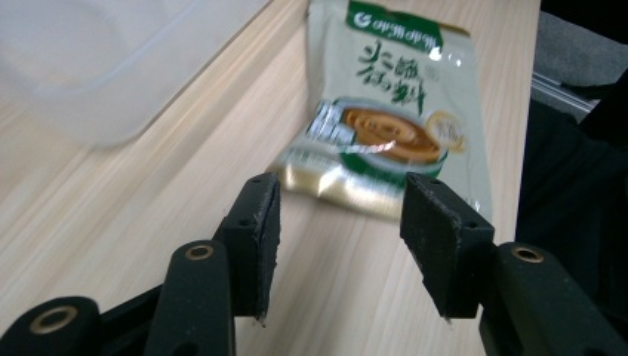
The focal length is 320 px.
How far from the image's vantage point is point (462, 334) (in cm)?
14.9

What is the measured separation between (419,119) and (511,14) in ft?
0.58

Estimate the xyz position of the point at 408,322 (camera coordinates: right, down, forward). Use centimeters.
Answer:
(4.3, 6.6, 14.8)

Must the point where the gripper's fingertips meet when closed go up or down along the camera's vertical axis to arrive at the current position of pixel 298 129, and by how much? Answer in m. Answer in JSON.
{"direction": "up", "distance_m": 0.036}

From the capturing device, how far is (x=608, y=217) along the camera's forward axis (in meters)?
0.26

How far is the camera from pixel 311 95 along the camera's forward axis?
0.643ft

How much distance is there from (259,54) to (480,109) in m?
0.15

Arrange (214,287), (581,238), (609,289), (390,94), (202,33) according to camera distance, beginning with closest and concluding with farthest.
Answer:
1. (214,287)
2. (202,33)
3. (390,94)
4. (609,289)
5. (581,238)

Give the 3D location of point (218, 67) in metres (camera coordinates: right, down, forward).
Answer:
(-0.060, -0.069, 0.201)

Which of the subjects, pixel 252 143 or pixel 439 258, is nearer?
pixel 439 258

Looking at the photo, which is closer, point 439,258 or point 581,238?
point 439,258

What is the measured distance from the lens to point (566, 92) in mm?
1223

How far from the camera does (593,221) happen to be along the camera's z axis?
0.25 metres

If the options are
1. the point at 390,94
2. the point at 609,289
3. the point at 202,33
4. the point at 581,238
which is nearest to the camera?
the point at 202,33

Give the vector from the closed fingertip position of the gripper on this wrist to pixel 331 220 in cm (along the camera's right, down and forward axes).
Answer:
(-0.1, 1.4, 5.1)

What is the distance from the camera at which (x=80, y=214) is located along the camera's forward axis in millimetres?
148

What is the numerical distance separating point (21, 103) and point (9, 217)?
6.6 cm

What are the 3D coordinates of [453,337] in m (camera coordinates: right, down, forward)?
(0.064, 0.073, 0.147)

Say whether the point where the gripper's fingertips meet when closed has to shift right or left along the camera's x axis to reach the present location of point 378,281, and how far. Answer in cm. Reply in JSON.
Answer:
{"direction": "right", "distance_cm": 2.1}

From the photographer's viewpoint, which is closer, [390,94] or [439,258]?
[439,258]

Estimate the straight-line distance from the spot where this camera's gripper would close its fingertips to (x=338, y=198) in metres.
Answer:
0.05

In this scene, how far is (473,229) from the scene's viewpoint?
0.221 ft

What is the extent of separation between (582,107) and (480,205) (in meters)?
1.41

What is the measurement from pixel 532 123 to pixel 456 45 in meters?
0.14

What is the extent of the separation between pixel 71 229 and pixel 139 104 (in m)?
0.06

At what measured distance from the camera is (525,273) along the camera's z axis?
0.06 meters

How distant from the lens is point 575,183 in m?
0.28
